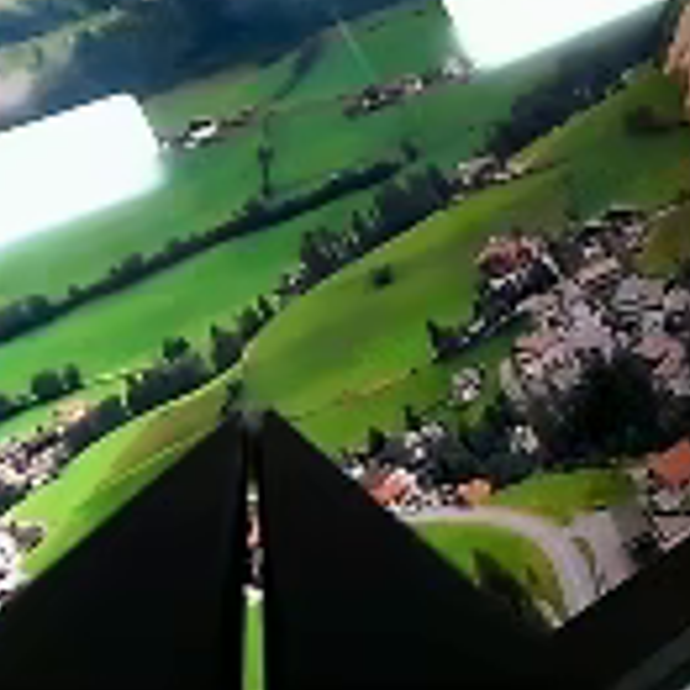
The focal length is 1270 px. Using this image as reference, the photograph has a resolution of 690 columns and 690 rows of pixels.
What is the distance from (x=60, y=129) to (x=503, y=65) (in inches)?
11.20

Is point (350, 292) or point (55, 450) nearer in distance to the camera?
point (55, 450)

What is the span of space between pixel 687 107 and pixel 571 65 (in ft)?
0.27

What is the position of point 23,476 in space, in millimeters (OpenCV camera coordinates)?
(-36, 15, 140)

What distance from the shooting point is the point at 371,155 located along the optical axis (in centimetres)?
71.0

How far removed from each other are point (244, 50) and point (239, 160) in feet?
0.23

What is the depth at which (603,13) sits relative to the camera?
822 mm

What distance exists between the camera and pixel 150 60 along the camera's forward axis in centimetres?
66.6

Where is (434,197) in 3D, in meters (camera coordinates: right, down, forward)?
(0.050, -0.083, 0.719)

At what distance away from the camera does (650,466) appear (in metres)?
0.71

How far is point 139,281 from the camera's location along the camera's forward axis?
625mm

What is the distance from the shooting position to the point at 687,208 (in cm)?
79.1

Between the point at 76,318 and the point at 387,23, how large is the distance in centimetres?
27.3

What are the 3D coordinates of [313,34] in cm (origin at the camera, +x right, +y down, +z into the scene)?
(-1.8, -17.8, 71.8)

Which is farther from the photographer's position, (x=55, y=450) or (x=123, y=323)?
(x=123, y=323)

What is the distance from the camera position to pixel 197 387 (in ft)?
2.04

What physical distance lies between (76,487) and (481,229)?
0.60m

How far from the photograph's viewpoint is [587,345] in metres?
0.73

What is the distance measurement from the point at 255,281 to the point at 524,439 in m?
0.17

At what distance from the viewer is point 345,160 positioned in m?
0.70

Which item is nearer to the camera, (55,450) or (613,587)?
(55,450)
